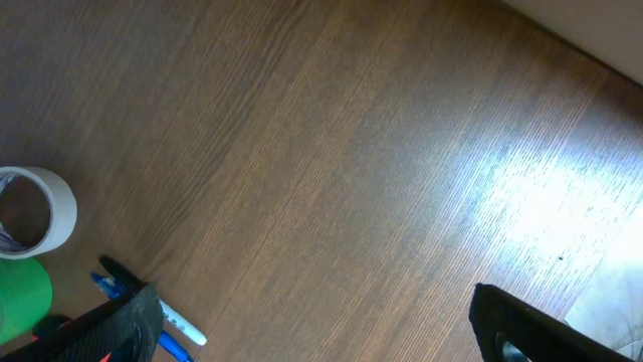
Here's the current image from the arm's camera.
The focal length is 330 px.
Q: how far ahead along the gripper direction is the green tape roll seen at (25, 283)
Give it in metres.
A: I'd say 0.171 m.
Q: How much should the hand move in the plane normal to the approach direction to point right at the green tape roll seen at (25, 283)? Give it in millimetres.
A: Move the gripper 286 mm left and 151 mm down.
